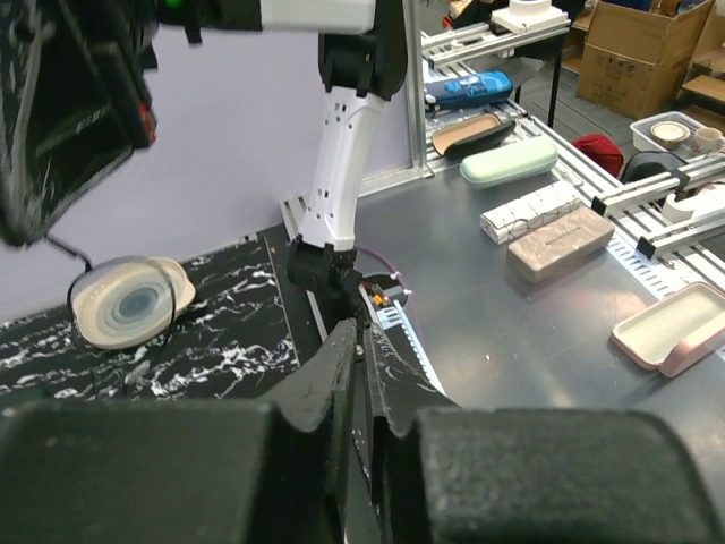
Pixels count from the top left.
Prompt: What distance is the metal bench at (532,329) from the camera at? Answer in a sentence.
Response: The depth of the metal bench at (532,329) is 620 millimeters.

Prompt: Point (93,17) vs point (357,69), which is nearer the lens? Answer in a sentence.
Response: Of point (357,69) and point (93,17), the one nearer the lens is point (93,17).

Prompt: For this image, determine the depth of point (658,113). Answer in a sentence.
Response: In camera coordinates, point (658,113) has a depth of 2409 millimeters.

